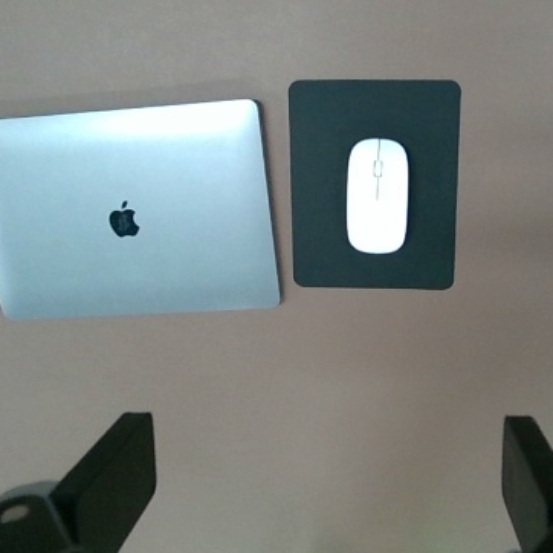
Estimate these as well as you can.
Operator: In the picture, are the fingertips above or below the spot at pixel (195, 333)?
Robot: below
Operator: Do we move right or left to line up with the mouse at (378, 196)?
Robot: right
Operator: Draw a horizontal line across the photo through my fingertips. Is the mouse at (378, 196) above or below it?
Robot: above
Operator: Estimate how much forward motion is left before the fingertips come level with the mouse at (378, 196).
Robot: about 40.4 centimetres
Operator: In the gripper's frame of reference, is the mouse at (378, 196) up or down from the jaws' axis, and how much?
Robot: up 5.1 centimetres
